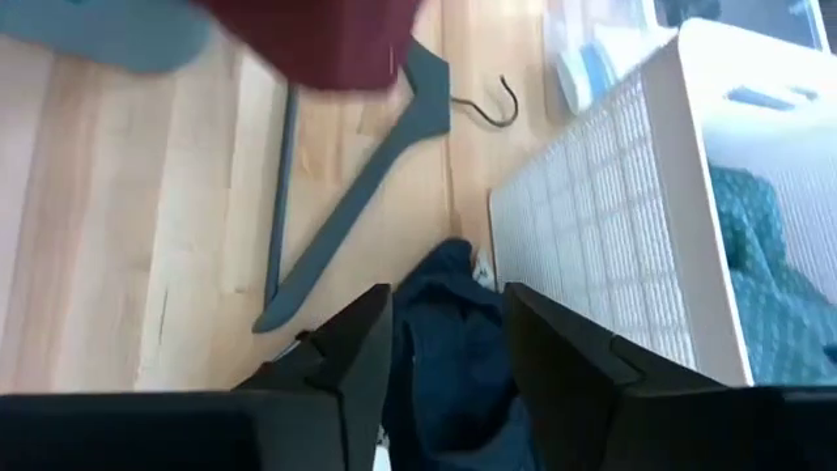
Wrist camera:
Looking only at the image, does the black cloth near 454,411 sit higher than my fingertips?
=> No
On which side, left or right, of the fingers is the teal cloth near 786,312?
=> Right
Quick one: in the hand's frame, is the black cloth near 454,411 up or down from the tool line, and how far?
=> 6.4 in down
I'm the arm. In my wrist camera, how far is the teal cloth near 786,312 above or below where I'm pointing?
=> 3.1 in down
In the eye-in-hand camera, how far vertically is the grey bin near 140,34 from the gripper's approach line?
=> 3.2 in up
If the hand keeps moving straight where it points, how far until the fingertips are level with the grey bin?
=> 7.8 in
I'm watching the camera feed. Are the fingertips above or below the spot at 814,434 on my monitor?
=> Above
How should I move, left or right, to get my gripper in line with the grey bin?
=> Left
